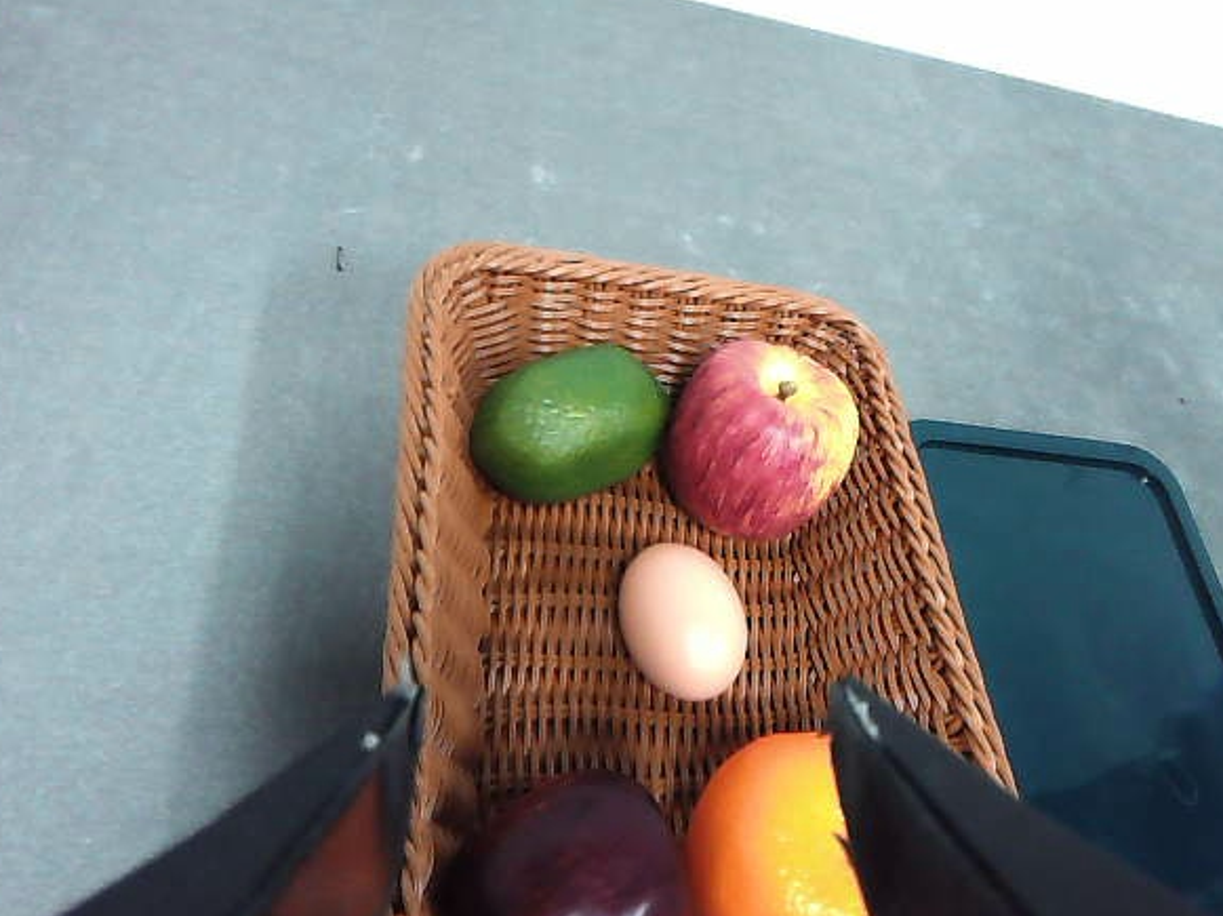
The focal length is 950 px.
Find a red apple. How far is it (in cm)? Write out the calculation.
Pixel: (760, 445)
Opposite edges: (716, 529), (803, 354)
Apparent span = √((803 − 716)² + (529 − 354)²) = 195 px
Real span ≈ 7.6 cm
Depth = focal length × real span ÷ apparent span = 950 × 7.6 ÷ 195 = 37.0 cm
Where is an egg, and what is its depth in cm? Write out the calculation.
Pixel: (680, 609)
Opposite edges: (683, 546), (683, 698)
Apparent span = 698 − 546 = 152 px
Real span ≈ 5.4 cm
Depth = focal length × real span ÷ apparent span = 950 × 5.4 ÷ 152 = 33.8 cm
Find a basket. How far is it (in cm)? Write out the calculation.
Pixel: (504, 586)
Opposite edges: (391, 612), (967, 635)
Apparent span = √((967 − 391)² + (635 − 612)²) = 576 px
Real span ≈ 19.6 cm
Depth = focal length × real span ÷ apparent span = 950 × 19.6 ÷ 576 = 32.3 cm
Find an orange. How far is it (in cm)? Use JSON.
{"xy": [769, 866], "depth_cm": 26.9}
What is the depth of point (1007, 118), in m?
0.68
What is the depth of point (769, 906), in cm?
26.6
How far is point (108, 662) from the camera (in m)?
0.31
